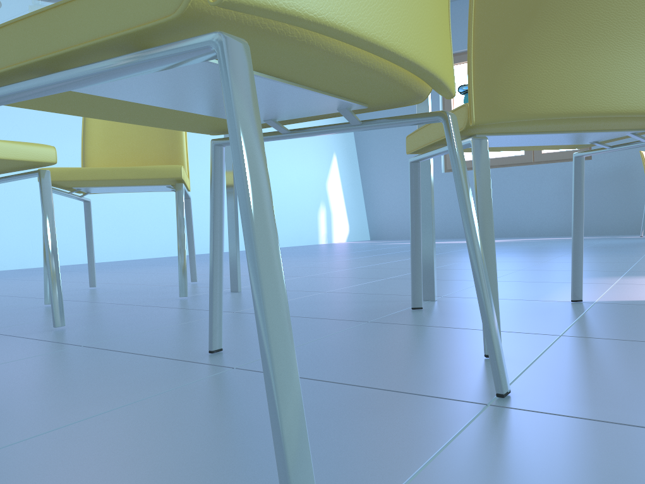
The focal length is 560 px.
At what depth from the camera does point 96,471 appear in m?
0.46

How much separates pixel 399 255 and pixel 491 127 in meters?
2.44

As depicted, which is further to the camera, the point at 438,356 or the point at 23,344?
the point at 23,344

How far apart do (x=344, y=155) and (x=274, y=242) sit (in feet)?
20.1

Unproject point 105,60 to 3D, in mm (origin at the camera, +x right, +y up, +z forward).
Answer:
(-156, 130, 403)

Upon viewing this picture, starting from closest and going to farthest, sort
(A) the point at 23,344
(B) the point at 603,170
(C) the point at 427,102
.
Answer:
(A) the point at 23,344
(C) the point at 427,102
(B) the point at 603,170

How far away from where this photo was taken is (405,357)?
2.61 ft

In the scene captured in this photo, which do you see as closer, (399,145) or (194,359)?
(194,359)

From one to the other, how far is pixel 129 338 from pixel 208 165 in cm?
370

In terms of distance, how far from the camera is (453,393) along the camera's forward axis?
24.5 inches

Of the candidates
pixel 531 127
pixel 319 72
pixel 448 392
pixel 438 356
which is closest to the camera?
pixel 319 72

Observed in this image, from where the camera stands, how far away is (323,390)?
66 centimetres

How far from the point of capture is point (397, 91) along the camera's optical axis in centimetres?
59

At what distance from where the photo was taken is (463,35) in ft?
19.3

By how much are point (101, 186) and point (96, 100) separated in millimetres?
1158

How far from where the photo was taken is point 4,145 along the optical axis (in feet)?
3.47

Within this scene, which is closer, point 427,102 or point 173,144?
point 427,102

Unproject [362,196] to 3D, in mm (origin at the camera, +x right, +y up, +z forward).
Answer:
(476, 532, 6598)

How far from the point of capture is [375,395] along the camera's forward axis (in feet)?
2.06

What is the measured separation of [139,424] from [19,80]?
35 centimetres

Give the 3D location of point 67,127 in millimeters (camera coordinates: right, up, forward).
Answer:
(-1648, 736, 3618)

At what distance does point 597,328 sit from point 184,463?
76cm

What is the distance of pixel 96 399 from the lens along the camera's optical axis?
0.66 m
